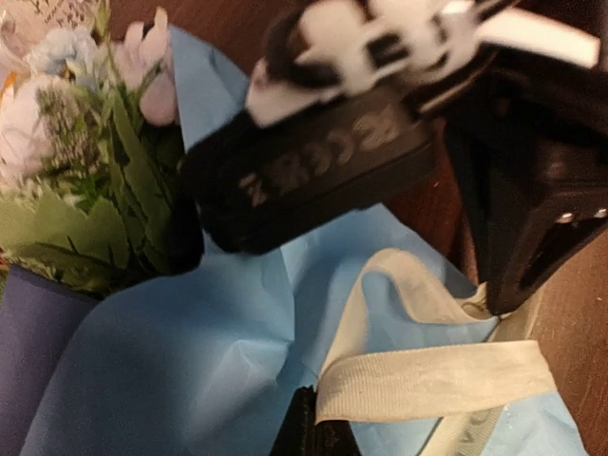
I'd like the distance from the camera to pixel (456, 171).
I'd say 10.2 centimetres.
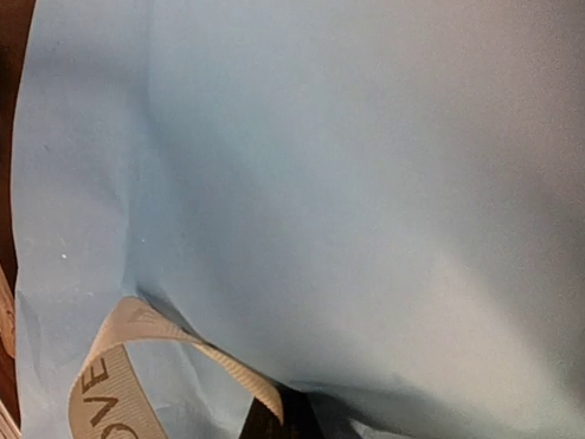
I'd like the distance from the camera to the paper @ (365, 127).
I'd say 9.0 centimetres.
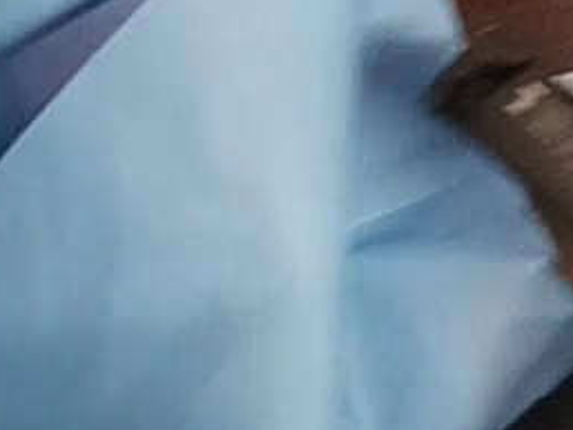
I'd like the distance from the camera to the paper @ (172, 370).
I'd say 15.3 centimetres.
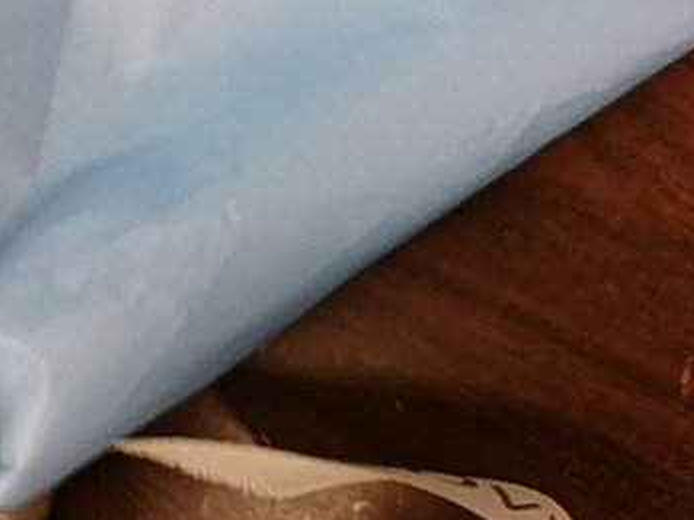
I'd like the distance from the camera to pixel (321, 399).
I'd say 11.8 centimetres.
